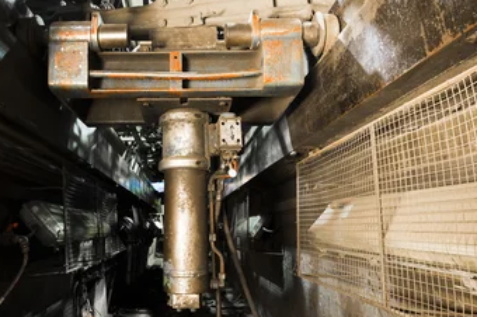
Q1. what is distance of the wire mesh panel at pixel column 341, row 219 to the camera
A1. About 1.94 metres

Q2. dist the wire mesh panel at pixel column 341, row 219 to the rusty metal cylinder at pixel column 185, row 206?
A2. About 0.72 metres

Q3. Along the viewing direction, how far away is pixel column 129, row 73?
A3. About 1.74 metres

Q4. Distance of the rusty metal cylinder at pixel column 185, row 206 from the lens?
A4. About 2.04 metres

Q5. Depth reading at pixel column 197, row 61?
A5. About 1.83 metres

